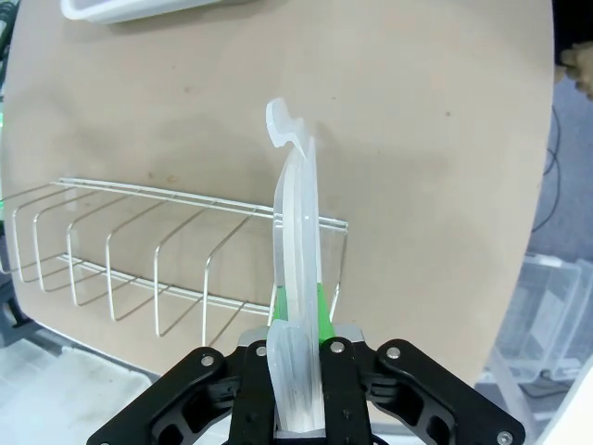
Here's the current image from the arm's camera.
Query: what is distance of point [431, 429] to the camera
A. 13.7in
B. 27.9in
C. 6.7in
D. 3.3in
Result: D.
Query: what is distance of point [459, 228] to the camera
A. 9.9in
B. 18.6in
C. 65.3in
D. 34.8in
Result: A.
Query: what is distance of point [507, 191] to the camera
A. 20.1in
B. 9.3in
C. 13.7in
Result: B.
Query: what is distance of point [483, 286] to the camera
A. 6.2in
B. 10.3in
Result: B.
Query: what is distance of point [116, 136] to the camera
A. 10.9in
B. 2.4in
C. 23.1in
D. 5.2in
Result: A.
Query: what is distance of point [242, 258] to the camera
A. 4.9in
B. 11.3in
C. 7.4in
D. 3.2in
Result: B.
